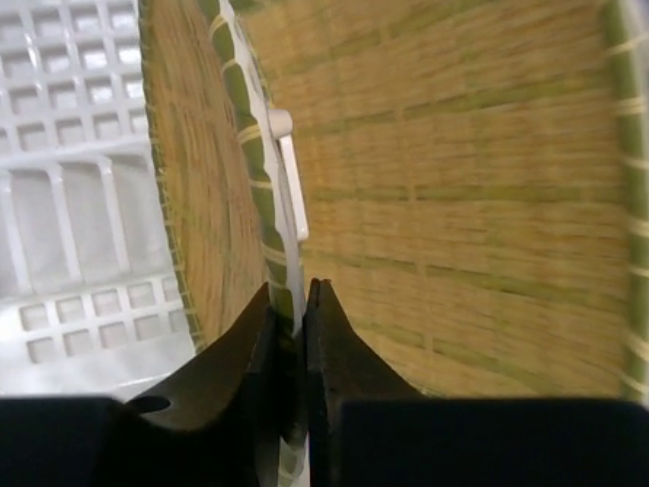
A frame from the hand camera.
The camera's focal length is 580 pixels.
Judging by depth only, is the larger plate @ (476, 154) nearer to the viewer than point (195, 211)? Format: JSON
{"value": true}
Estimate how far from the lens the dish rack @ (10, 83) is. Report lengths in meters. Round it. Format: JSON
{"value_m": 0.30}
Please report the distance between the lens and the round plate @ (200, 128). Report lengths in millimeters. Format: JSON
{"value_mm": 196}
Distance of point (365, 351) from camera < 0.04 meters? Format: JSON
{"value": false}
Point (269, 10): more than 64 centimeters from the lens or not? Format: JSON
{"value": false}
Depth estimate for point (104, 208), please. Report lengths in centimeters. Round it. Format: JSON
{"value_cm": 32}
